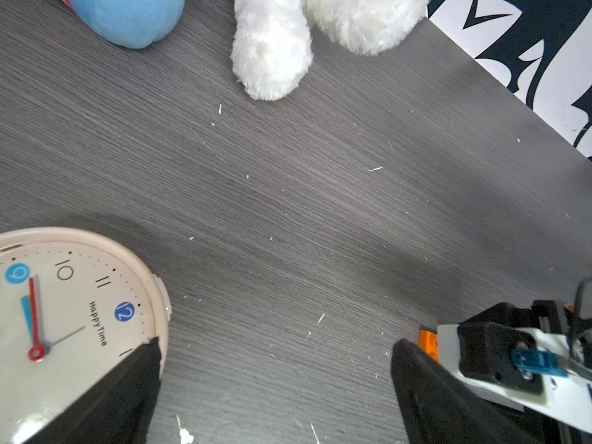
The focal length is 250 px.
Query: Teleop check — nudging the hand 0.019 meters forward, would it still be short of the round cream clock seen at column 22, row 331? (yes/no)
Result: Yes.
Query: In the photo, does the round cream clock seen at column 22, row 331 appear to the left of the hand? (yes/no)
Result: Yes.
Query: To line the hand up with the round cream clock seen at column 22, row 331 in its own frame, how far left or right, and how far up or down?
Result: Left by 0.133 meters, down by 0.024 meters.
